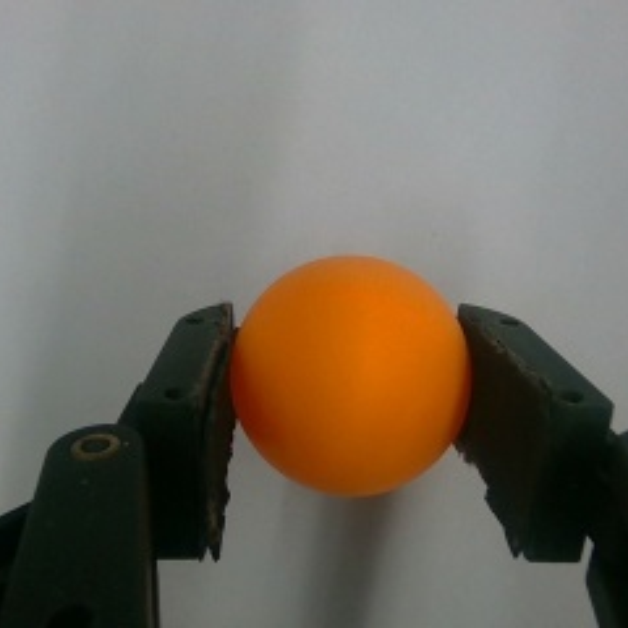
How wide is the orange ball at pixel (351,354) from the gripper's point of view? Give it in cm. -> 3.6cm
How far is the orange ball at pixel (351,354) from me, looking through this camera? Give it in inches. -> 3.1in
